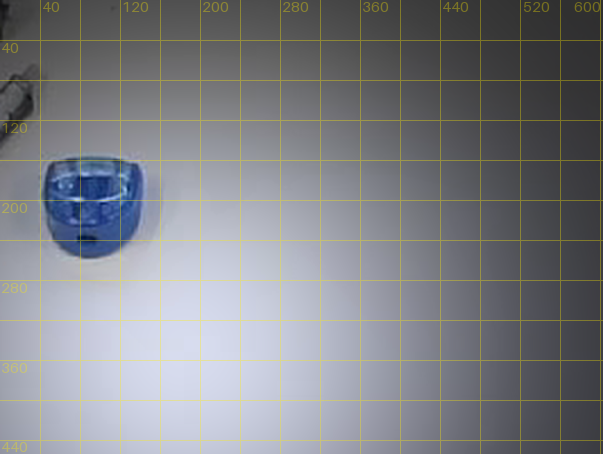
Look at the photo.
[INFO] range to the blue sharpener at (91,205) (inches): 16.3
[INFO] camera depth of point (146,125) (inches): 18.5
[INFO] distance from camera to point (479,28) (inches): 20.4
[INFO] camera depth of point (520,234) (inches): 17.2
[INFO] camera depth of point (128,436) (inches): 14.6
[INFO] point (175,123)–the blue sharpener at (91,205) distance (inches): 2.8
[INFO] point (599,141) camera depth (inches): 18.5
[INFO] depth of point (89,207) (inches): 16.3
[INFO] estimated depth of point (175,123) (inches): 18.5
